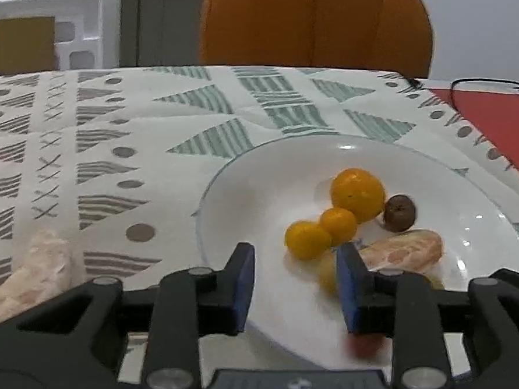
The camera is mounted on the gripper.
Width across the small orange at (358, 191), please. Give it in millimetres.
Around 39 millimetres
How far is the small orange at (358, 191) from me, looking through this camera, in millimetres?
Around 284 millimetres
From this vantage point, how far off is the plate at (274, 185), in millimetres?
Around 293 millimetres
